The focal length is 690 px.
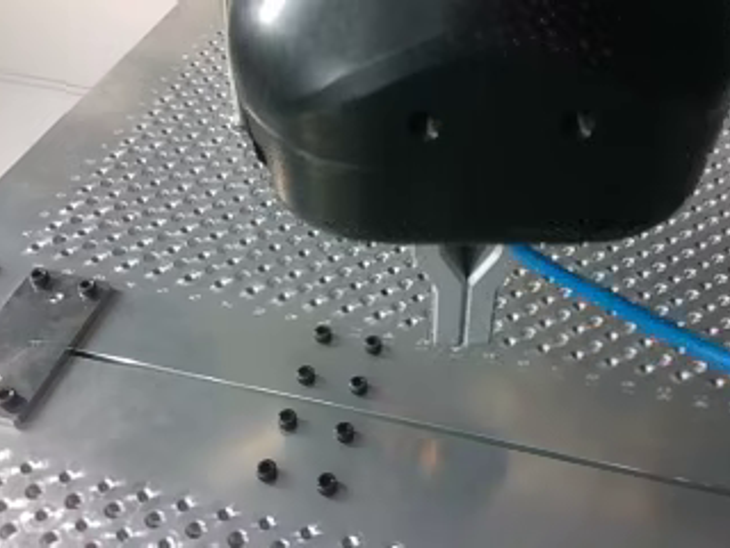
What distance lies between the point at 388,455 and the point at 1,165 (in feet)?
5.082

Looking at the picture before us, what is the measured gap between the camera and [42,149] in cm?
52.6

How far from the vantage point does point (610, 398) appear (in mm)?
377

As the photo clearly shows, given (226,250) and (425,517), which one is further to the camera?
(226,250)

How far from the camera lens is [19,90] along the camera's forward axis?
5.984ft

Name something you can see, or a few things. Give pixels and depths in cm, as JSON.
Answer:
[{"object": "desk", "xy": [181, 215], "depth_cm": 48.0}]

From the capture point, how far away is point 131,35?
1.656 meters

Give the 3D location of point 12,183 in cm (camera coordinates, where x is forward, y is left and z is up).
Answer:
(49.7, 24.1, 6.1)

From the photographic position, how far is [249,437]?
0.358 m

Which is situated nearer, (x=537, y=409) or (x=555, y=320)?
(x=537, y=409)

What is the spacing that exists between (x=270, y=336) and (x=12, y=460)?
5.52 inches

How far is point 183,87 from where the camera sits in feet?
1.941

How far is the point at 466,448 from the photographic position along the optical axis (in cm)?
35.4

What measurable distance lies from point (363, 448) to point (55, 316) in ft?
0.635

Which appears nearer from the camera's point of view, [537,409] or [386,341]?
[537,409]

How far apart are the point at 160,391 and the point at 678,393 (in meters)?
0.286

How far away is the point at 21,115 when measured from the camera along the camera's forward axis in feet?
5.736

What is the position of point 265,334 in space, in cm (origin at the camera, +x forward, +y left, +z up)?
(40.6, 5.7, -3.5)
